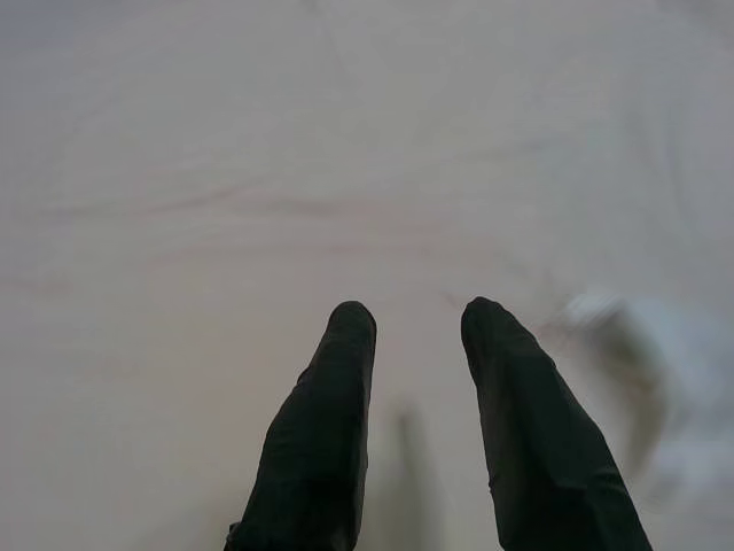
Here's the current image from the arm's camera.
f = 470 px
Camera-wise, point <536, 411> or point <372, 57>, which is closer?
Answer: Point <536, 411> sits closer.
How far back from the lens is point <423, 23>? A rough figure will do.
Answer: 39 centimetres.
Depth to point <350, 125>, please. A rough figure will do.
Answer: Point <350, 125> sits about 33 centimetres away.
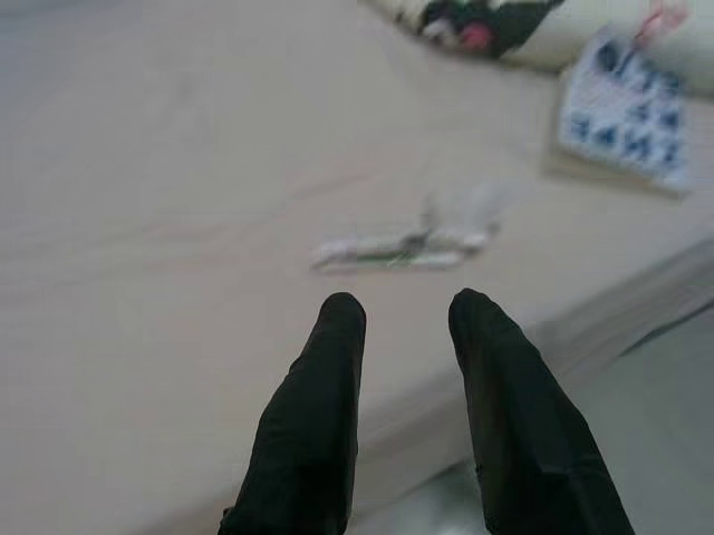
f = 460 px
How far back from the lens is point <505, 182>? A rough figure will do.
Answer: 50 centimetres.
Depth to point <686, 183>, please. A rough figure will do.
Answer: Point <686, 183> sits about 48 centimetres away.
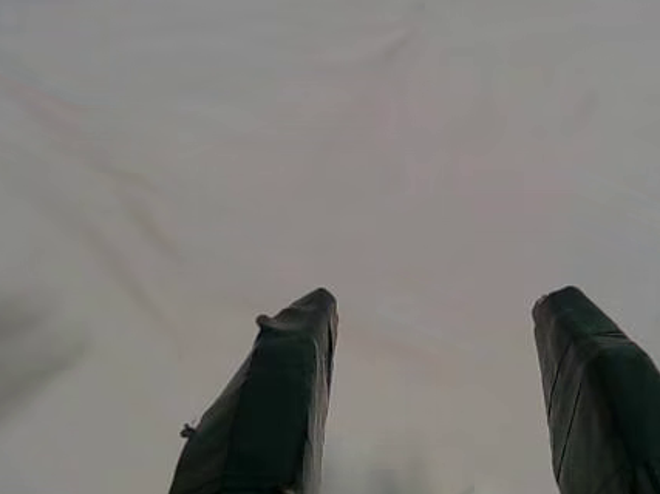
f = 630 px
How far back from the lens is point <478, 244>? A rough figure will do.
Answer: 41 centimetres.
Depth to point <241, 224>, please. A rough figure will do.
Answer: Point <241, 224> sits about 43 centimetres away.
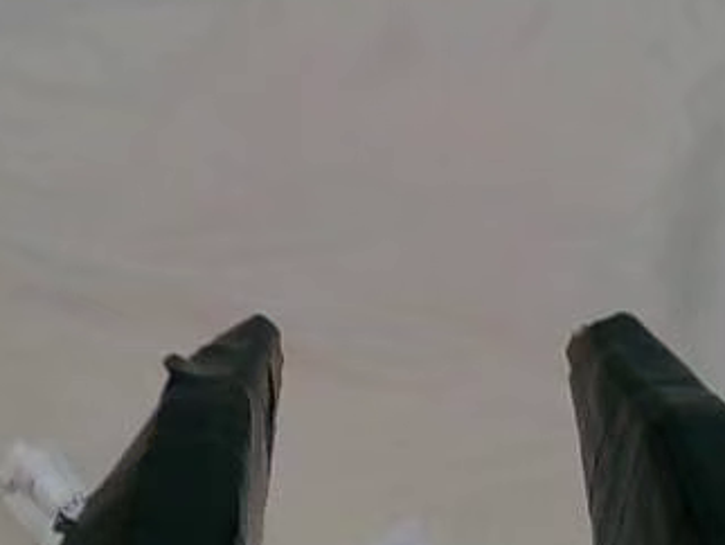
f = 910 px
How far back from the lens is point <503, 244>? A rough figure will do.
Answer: 43 centimetres.
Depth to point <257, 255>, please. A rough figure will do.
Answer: Point <257, 255> sits about 42 centimetres away.
